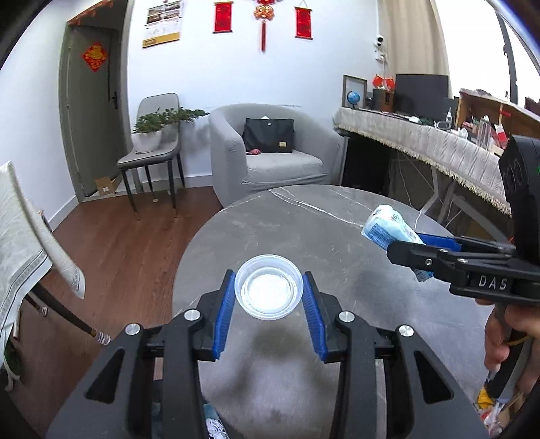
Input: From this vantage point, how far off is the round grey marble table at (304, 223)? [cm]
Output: 32.1 centimeters
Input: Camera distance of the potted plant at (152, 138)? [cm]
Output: 110.9 centimeters
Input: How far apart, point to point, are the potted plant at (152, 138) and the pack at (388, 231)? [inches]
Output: 54.9 inches
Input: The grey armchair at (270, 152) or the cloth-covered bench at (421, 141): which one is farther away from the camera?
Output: The grey armchair
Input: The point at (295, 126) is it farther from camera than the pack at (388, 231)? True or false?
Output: True
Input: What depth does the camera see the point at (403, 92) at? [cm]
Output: 114.5 centimeters
